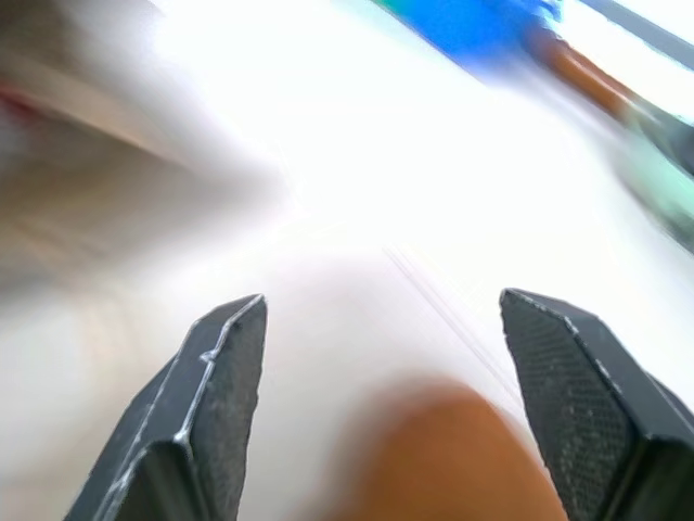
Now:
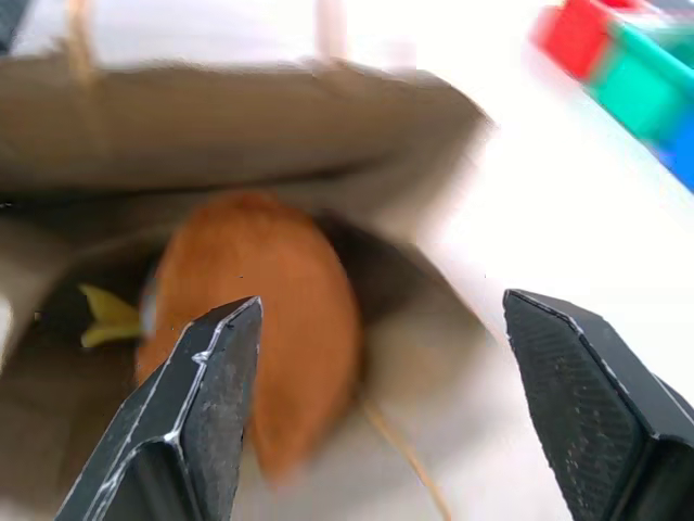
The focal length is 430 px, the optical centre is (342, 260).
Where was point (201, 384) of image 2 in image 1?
on the gripper
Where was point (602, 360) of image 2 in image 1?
on the gripper
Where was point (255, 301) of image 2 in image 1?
on the gripper
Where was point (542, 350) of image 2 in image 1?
on the gripper
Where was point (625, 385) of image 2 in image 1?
on the gripper
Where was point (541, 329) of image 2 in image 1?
on the gripper
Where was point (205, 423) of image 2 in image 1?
on the gripper
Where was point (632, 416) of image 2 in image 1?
on the gripper
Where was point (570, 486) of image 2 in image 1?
on the gripper
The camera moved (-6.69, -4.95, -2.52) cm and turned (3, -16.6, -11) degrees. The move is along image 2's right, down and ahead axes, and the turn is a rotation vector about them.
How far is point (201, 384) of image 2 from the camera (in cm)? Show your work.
Same point in image 1: it moves with the camera, so can't triangulate
Estimated depth ≈ 6.4 cm
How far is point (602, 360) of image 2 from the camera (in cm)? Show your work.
Same point in image 1: it moves with the camera, so can't triangulate
Estimated depth ≈ 6.5 cm
